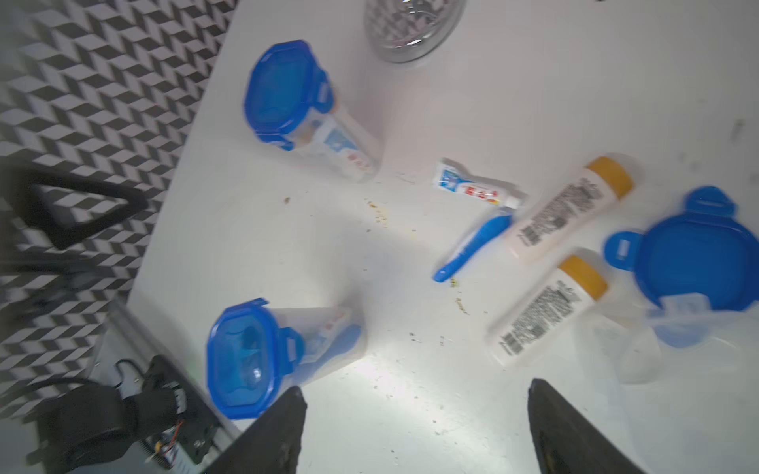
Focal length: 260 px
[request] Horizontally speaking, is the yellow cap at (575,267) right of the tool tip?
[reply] yes
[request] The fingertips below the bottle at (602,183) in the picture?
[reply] Yes.
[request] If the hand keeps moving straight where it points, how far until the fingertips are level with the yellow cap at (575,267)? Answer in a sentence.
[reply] The forward offset of the yellow cap at (575,267) from the gripper's fingertips along the approach axis is 153 mm.
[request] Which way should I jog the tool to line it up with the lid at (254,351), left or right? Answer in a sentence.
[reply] In this image, the lid at (254,351) sits on the gripper's left.
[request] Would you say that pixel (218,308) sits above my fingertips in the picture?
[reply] Yes.
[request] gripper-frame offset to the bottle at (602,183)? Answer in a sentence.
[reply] The fingertips will meet the bottle at (602,183) after a gripper-frame move of 183 mm to the right, 30 mm up and 183 mm forward.
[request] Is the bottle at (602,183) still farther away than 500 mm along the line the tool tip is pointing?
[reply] no
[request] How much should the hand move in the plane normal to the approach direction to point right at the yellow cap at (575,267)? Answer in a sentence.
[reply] In the gripper frame, pointing the fingers straight at the yellow cap at (575,267) calls for a shift of 160 mm to the right and 37 mm down.
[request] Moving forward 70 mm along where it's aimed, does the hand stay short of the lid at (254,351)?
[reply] yes
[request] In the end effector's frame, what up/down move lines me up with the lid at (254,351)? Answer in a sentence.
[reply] The up/down offset of the lid at (254,351) from the tool axis, in the gripper frame, is 75 mm down.
